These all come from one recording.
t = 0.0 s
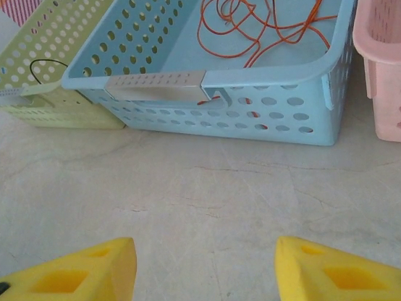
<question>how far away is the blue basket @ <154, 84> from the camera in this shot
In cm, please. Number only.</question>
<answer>16.5</answer>
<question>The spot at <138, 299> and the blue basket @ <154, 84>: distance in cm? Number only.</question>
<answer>14.4</answer>
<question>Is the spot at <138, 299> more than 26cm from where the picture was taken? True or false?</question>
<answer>False</answer>
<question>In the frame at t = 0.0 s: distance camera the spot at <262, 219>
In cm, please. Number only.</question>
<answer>18.3</answer>
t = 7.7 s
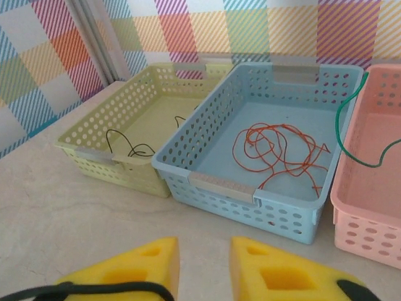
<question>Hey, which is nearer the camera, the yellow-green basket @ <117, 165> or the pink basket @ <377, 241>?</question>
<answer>pink basket</answer>
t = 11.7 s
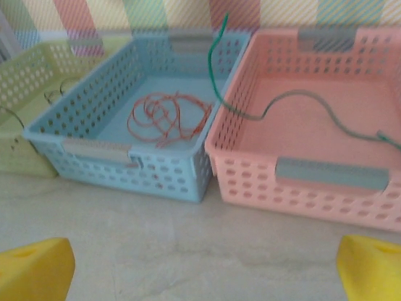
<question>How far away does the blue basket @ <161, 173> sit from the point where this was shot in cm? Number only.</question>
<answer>28.7</answer>
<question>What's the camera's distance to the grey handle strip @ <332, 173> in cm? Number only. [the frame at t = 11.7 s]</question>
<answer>21.3</answer>
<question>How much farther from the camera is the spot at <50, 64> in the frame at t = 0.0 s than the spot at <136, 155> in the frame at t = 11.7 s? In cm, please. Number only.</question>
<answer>15.3</answer>
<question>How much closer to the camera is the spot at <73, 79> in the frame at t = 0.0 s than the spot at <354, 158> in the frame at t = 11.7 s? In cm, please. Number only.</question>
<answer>10.8</answer>
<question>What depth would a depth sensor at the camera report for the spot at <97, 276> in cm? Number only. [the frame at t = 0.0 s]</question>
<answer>6.7</answer>
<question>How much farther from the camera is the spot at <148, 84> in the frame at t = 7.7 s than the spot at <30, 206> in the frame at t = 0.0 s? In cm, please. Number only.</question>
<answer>31.9</answer>
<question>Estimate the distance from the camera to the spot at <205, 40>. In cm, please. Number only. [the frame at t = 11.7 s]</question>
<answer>46.8</answer>
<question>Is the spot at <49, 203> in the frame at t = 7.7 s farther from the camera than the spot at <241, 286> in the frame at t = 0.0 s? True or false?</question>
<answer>True</answer>
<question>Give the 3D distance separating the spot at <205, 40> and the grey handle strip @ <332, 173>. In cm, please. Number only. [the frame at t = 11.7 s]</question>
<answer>33.6</answer>
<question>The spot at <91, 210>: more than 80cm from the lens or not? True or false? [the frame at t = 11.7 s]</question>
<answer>False</answer>
